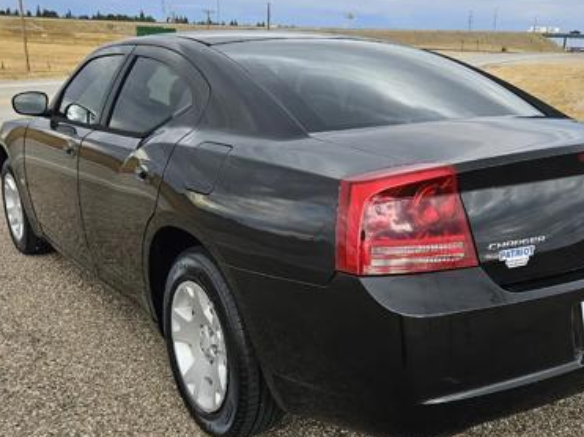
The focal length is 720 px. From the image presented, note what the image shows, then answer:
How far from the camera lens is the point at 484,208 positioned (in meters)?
2.02

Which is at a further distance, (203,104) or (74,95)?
(74,95)

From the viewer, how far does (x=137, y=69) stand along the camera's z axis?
3517mm

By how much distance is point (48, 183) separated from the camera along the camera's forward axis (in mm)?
4295

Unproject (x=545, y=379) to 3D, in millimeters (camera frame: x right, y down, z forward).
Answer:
(758, 484, 2089)

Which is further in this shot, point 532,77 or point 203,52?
point 532,77

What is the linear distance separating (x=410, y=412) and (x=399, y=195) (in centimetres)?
61

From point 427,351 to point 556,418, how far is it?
3.97 feet

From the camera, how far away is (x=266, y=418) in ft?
8.47

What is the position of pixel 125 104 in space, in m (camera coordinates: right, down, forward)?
(-0.77, -0.53, 3.48)

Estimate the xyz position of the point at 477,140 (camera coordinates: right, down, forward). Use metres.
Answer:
(0.60, -0.25, 2.31)

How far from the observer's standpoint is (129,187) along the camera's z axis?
3.12 meters

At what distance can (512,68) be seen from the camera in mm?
45280

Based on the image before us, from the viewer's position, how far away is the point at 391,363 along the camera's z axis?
1963 mm

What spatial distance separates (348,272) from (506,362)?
0.53m

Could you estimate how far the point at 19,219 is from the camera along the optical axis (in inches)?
211

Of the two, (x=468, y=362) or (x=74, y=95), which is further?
(x=74, y=95)

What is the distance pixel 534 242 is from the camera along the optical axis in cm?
207

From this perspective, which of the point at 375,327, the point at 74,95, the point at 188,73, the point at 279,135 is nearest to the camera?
the point at 375,327

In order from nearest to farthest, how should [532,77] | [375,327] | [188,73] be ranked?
[375,327]
[188,73]
[532,77]

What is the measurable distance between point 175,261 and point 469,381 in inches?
51.8

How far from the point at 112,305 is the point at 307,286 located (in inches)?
97.0

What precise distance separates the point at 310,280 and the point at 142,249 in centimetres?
119
